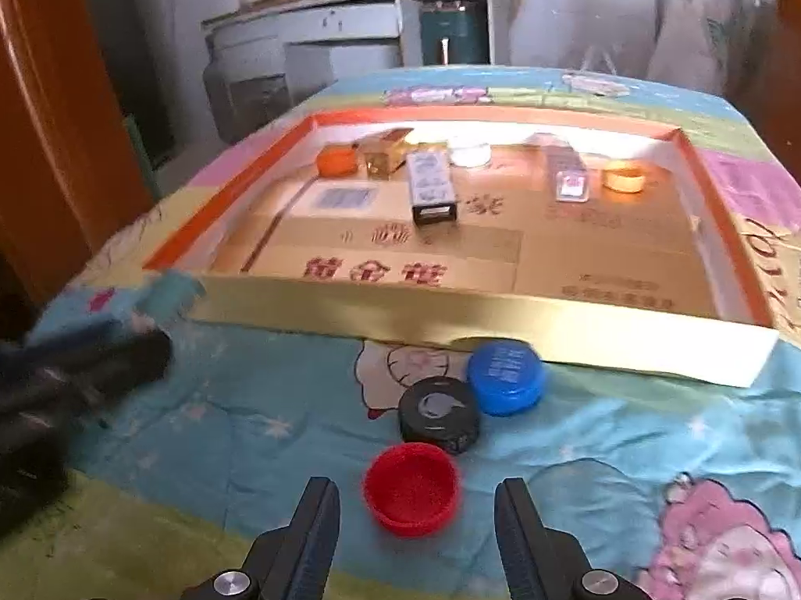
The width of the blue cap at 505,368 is 1.1 inches.
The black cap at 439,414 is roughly 1.1 inches across.
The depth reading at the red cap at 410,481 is 6.1 inches.
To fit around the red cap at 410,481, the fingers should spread 1.2 inches.
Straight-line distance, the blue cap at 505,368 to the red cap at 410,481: 2.1 inches.
